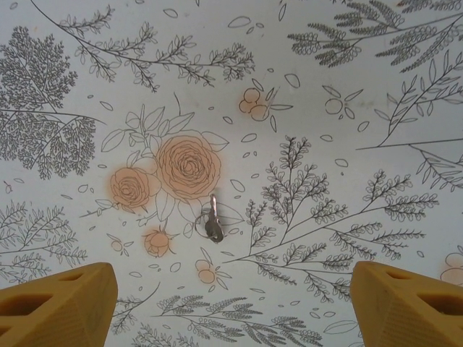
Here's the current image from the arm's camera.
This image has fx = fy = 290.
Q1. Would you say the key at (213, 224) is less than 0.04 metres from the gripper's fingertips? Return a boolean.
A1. false

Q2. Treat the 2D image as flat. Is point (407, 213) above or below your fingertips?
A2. above

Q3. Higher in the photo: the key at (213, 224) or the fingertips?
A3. the key at (213, 224)

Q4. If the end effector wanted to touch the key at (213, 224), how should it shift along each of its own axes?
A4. left 0.012 metres; down 0.029 metres; forward 0.068 metres

